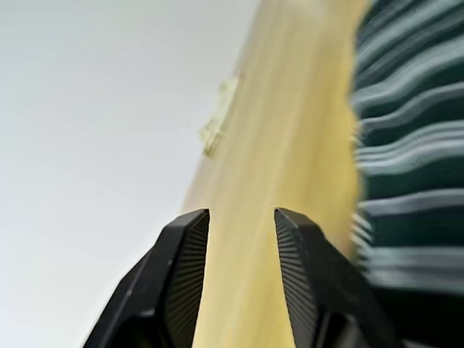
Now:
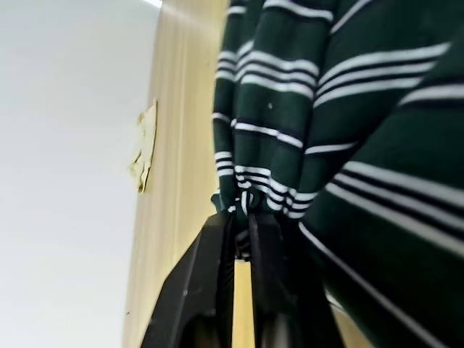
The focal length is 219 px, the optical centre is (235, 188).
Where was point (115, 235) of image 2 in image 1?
[172, 189]
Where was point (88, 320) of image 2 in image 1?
[133, 249]
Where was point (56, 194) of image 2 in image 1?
[140, 140]
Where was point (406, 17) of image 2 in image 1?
out of view
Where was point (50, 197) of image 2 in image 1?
[134, 141]
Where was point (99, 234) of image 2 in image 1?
[161, 184]
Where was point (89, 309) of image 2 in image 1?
[136, 241]
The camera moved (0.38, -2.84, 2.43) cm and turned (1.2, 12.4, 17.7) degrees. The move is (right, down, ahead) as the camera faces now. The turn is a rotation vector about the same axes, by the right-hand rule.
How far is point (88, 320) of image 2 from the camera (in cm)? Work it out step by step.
Match in image 1: (133, 249)
Lens distortion: small
Corrected for the turn = (133, 249) rotated by (-1.2, -12.4, -17.7) degrees = (97, 302)
Shift in y = 302 - 320 = -18 px
Pixels from centre = 302 - 188 = 114 px
Depth = (focal length × move down - pixels from centre × move ahead) / shift = (219 × (-2.84) - 114 × 2.43) / (-18) = (-621.96 - 277.02) / (-18) = -898.98 / (-18) = 49.9 cm
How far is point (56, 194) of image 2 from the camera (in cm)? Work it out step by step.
Match in image 1: (140, 140)
Lens distortion: small
Corrected for the turn = (140, 140) rotated by (-1.2, -12.4, -17.7) degrees = (66, 182)
Shift in y = 182 - 194 = -12 px
Pixels from centre = 182 - 188 = -6 px
Depth = (focal length × move down - pixels from centre × move ahead) / shift = (219 × (-2.84) - (-6) × 2.43) / (-12) = (-621.96 - (-14.58)) / (-12) = -607.38 / (-12) = 50.6 cm
